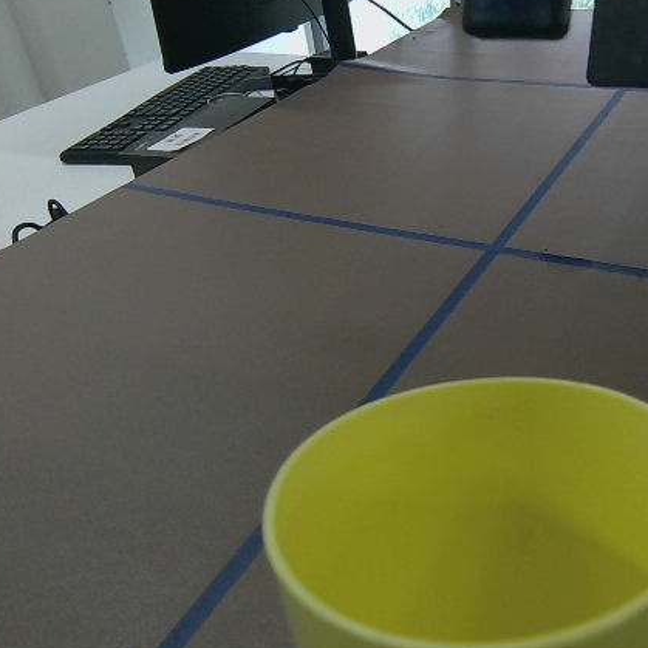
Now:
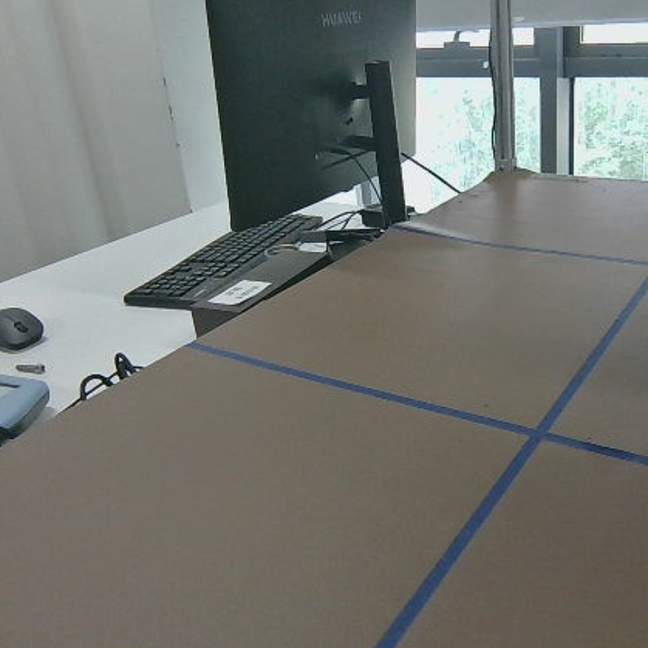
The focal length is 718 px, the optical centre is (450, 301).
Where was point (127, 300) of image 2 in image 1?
[64, 158]
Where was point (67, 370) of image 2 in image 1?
[3, 228]
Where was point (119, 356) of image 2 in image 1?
[52, 202]
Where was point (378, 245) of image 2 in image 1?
[325, 83]
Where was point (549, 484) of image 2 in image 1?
[505, 293]
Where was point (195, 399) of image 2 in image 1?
[134, 236]
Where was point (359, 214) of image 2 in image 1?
[308, 62]
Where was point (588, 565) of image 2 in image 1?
[544, 361]
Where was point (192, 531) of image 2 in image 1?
[134, 355]
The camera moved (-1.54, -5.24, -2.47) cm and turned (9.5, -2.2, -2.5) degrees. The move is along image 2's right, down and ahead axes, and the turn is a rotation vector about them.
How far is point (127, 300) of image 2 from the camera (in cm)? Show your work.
Match in image 1: (64, 158)
Lens distortion: small
Corrected for the turn = (64, 158) rotated by (-9.5, 2.2, 2.5) degrees = (110, 265)
Disparity in y = 265 - 300 = -35 px
Pixels from centre = 265 - 301 = -36 px
Depth = (focal length · move down - pixels from centre · move ahead) / disparity = (718 · (-5.24) - (-36) · (-2.47)) / (-35) = (-3762.32 - 88.92) / (-35) = -3851.24 / (-35) = 110.0 cm
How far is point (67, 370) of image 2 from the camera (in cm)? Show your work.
Match in image 1: (3, 228)
Lens distortion: small
Corrected for the turn = (3, 228) rotated by (-9.5, 2.2, 2.5) degrees = (43, 329)
Disparity in y = 329 - 370 = -41 px
Pixels from centre = 329 - 301 = 28 px
Depth = (focal length · move down - pixels from centre · move ahead) / disparity = (718 · (-5.24) - 28 · (-2.47)) / (-41) = (-3762.32 - (-69.16)) / (-41) = -3693.16 / (-41) = 90.1 cm
